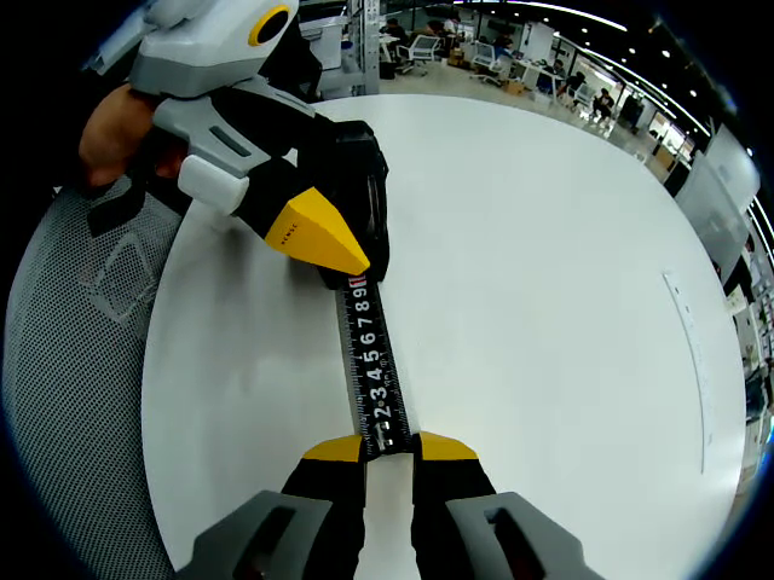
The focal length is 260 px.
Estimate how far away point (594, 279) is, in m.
0.179
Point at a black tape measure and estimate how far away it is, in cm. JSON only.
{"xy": [369, 363], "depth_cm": 12.2}
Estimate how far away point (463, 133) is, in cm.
26.9
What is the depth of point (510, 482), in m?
0.115
